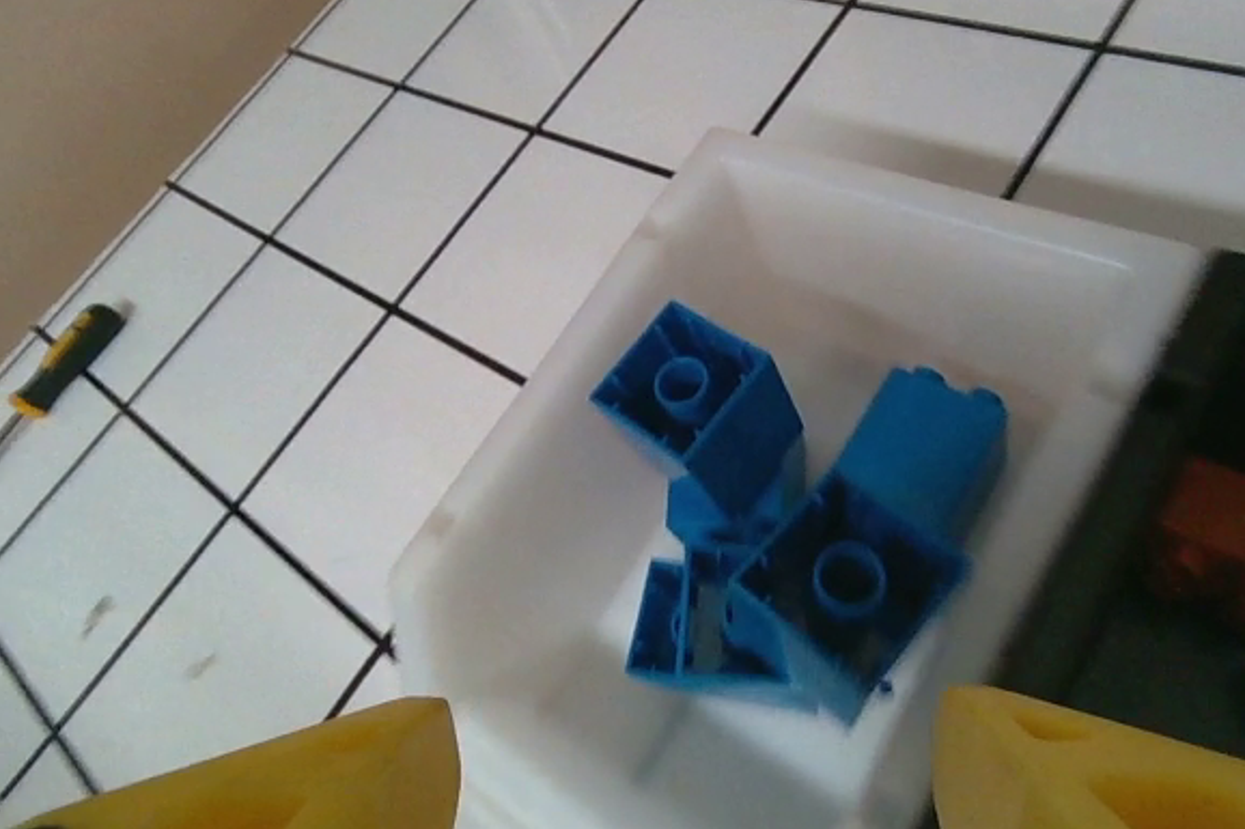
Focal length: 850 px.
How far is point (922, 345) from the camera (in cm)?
23.4
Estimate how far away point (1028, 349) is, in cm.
20.5
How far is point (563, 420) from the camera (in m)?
0.207
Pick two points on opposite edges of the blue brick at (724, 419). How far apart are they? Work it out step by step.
Actual size ~ 5.0 cm
Edge pixels: (634, 343), (780, 467)
Size in pixels = sqrt((780 - 634)**2 + (467 - 343)**2) = 192 px
